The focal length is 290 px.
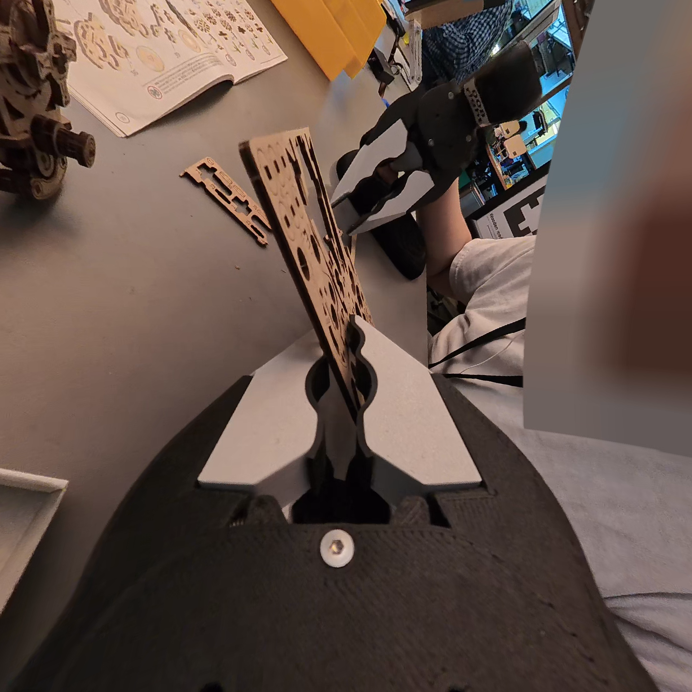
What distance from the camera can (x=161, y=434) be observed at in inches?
5.24

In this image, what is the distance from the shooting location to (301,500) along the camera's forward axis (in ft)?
0.535

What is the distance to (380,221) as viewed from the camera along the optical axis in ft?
1.003

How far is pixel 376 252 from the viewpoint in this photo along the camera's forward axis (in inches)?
14.26

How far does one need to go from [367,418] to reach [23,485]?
0.347ft

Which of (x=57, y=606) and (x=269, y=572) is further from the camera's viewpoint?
(x=57, y=606)

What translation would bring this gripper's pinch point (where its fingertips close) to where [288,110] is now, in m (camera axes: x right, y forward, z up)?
(-0.062, 0.163, 0.242)

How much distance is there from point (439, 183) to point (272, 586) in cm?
34.8

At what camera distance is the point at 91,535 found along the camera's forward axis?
0.107m

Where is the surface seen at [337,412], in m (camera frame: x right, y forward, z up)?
(-0.006, 0.220, -0.051)

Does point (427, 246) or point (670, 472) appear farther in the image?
point (427, 246)

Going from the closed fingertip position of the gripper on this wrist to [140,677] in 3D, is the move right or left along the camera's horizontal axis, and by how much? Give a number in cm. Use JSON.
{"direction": "left", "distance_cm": 2.6}

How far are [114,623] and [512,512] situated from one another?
0.229 ft

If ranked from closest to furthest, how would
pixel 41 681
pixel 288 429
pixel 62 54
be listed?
1. pixel 41 681
2. pixel 288 429
3. pixel 62 54

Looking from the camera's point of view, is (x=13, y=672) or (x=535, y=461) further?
(x=535, y=461)

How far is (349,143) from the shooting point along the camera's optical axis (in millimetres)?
414

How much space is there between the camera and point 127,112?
171mm

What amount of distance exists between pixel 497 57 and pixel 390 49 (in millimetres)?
1136

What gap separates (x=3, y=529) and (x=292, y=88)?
1.440 feet

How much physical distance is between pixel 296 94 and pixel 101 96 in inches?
9.82

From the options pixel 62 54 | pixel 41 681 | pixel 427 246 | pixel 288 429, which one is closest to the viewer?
pixel 41 681

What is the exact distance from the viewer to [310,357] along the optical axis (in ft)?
0.340

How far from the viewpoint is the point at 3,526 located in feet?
0.301

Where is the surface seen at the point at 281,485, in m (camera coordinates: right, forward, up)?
(-0.015, 0.068, -0.032)

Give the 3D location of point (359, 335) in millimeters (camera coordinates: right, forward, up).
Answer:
(5, 119, 4)

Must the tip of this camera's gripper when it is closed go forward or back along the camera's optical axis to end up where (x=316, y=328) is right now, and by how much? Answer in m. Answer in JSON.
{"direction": "back", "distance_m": 0.057}

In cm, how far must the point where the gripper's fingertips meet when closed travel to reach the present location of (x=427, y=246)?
37.9
